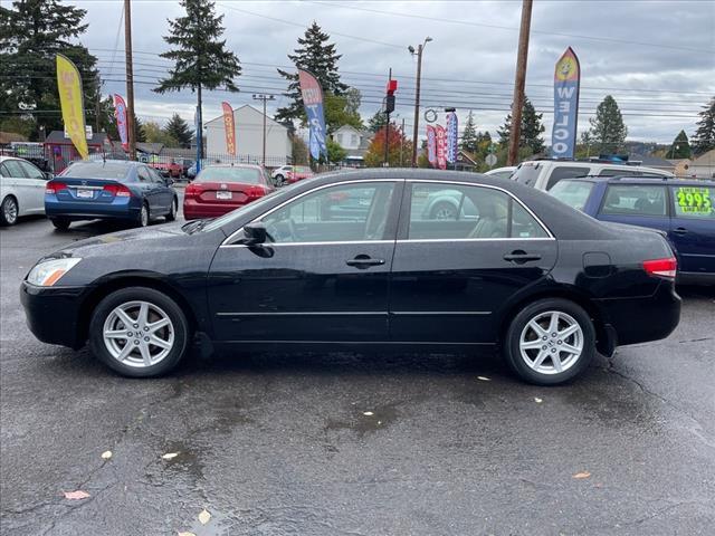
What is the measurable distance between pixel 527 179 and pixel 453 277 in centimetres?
603

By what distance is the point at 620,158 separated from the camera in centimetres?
1183

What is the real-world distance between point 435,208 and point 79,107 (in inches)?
782

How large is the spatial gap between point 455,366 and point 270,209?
6.41 feet

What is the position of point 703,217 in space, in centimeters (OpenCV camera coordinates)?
(419, -62, 710)

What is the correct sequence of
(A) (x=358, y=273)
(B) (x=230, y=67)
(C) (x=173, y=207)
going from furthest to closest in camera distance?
(B) (x=230, y=67)
(C) (x=173, y=207)
(A) (x=358, y=273)

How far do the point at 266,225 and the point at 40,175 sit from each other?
37.7ft

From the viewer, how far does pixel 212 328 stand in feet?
13.8

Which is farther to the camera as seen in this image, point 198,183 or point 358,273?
point 198,183

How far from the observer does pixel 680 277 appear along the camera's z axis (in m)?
7.15

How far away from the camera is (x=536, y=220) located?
4320 mm

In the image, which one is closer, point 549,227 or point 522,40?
point 549,227

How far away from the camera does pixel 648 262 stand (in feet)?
14.2

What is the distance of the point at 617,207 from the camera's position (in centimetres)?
714

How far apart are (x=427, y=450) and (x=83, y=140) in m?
20.7

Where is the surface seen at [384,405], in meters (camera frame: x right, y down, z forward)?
(0.19, 0.94, 3.97)

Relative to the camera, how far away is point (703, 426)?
380cm

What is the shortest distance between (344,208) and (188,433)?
6.32ft

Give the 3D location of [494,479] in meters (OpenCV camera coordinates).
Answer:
(0.72, 1.12, 3.09)

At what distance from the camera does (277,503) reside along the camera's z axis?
9.30ft

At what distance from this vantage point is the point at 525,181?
9.67 meters

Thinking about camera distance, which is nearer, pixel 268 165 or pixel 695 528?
pixel 695 528

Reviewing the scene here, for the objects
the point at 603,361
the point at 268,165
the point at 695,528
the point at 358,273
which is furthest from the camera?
the point at 268,165
